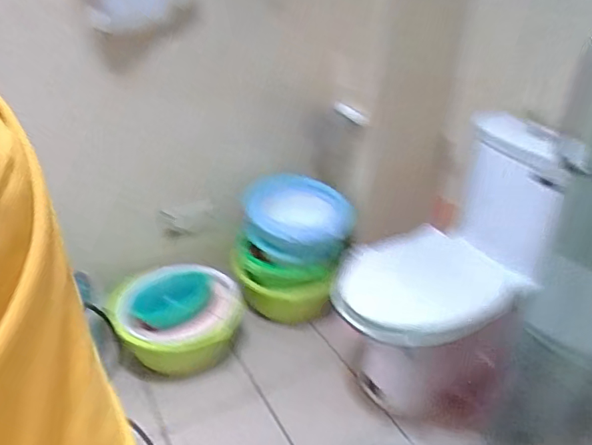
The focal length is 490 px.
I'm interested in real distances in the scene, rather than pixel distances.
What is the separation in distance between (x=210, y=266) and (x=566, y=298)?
3.768 ft

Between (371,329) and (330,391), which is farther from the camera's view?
(330,391)

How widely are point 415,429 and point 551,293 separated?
57.4 centimetres

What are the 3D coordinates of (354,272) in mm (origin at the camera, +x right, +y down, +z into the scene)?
(214, 182, 1794)

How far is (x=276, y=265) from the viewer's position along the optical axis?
166.9 centimetres

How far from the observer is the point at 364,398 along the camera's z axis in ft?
5.195

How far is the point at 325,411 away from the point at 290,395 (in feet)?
0.404

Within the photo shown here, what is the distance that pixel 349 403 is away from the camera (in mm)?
1556

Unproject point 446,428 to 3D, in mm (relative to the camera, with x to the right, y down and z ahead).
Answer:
(445, 609, 1455)

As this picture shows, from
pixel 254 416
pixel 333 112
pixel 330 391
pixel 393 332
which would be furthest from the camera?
pixel 333 112

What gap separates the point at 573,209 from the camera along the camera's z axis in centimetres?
129.1

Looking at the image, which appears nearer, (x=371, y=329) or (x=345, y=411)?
(x=371, y=329)

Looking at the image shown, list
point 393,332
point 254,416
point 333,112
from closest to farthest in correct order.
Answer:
point 393,332
point 254,416
point 333,112

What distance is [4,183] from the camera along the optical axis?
0.130m

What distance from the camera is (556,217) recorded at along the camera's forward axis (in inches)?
53.64

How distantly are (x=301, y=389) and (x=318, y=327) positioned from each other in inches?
10.15

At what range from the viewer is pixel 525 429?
1.373 metres

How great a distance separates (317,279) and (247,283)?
28.1cm

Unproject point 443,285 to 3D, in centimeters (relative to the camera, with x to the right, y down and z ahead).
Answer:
(50.7, 21.8, 169.0)

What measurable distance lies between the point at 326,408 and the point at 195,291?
21.96 inches

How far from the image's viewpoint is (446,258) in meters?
1.641

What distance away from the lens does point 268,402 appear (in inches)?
58.41

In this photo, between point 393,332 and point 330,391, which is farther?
point 330,391
